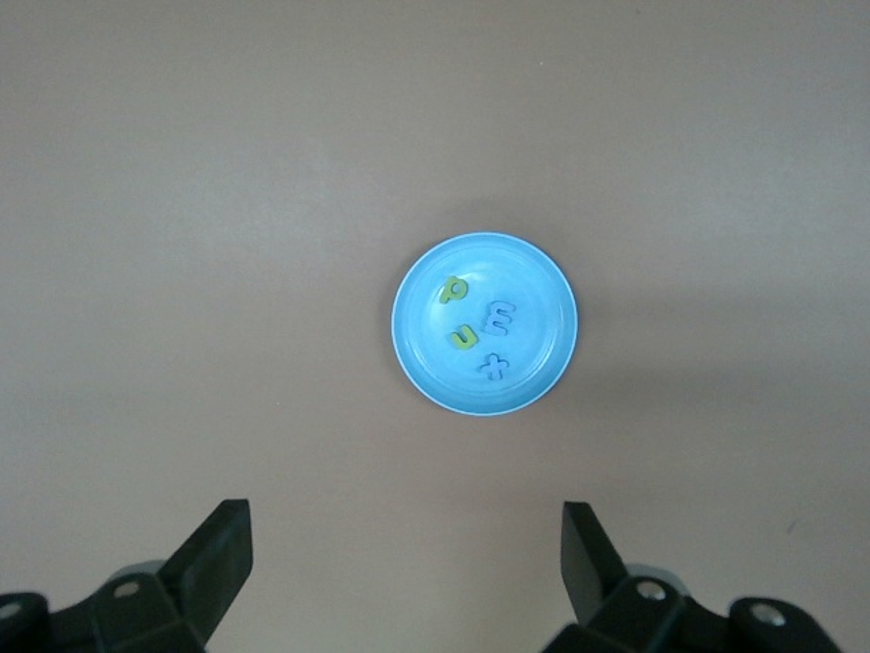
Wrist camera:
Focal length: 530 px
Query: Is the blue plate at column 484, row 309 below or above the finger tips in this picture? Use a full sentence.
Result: The blue plate at column 484, row 309 appears above the finger tips in the picture.
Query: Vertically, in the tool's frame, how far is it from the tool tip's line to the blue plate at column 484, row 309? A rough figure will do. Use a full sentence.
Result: Looking through the wrist camera, the vertical separation between the gripper's forward line and the blue plate is 0.05 m up.
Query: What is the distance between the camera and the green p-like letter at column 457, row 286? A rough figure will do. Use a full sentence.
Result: As far as I can tell, the green p-like letter at column 457, row 286 is 0.58 m from the camera.
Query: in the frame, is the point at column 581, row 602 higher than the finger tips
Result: No.
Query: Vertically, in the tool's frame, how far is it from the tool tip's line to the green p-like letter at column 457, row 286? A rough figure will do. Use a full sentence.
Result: The up/down offset of the green p-like letter at column 457, row 286 from the tool axis, in the end effector's frame, is 0.08 m up.
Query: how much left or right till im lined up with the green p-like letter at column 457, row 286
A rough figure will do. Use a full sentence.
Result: Laterally, the green p-like letter at column 457, row 286 lies away from the gripper tips by 0.03 m to the right.
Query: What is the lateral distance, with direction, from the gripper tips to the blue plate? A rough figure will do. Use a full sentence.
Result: The side offset from the fingertips to the blue plate works out to 0.06 m to the right.
